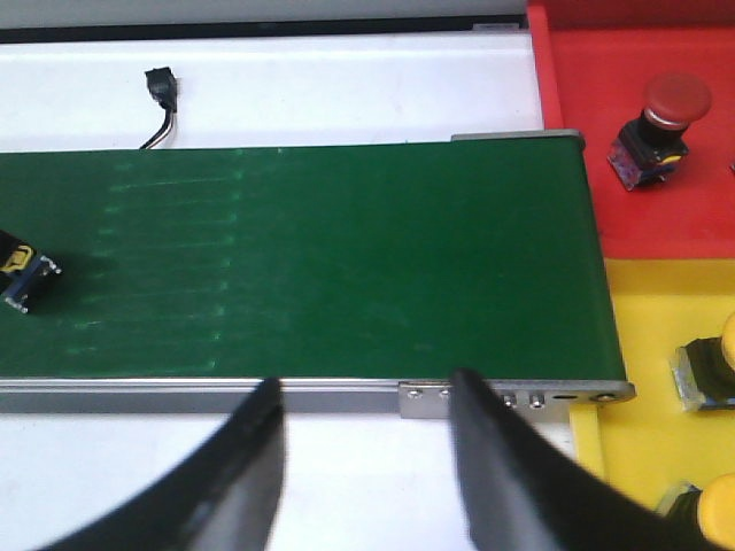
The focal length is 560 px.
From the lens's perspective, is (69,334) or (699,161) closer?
(69,334)

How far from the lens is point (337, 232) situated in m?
0.320

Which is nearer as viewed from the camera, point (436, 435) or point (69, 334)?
point (69, 334)

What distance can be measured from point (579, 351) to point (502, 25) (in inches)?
12.51

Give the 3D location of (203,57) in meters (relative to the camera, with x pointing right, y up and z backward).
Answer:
(-0.138, 0.176, -0.491)

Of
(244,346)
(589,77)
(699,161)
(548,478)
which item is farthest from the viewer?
(589,77)

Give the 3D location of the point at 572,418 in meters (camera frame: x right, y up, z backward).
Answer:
(0.112, -0.084, -0.306)

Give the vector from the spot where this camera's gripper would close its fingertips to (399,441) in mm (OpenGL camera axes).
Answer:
(18, -73, -216)

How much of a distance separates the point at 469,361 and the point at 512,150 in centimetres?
13.2

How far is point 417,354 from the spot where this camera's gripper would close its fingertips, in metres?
0.170

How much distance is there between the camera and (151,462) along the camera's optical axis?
33.7cm

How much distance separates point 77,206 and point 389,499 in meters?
0.251

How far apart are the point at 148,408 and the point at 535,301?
22.8 centimetres

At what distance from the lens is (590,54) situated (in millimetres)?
456

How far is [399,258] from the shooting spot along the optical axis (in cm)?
31.0

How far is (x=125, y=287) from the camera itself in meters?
0.314

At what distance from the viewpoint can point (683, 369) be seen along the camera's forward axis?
0.319 meters

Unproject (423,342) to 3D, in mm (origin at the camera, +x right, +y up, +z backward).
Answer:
(30, -41, -287)

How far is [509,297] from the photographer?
295 millimetres

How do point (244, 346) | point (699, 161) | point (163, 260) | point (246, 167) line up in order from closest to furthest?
point (244, 346)
point (163, 260)
point (246, 167)
point (699, 161)

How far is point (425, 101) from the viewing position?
0.451 meters

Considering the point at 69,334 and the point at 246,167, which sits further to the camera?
the point at 246,167

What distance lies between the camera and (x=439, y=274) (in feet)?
0.997

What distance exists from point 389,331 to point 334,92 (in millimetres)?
247

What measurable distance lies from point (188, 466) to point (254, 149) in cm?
29.1

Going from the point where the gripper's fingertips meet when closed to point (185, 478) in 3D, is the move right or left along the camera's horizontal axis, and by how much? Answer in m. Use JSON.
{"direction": "left", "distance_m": 0.027}

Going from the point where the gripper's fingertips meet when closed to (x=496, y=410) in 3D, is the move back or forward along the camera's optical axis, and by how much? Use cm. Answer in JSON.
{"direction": "back", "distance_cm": 2.2}
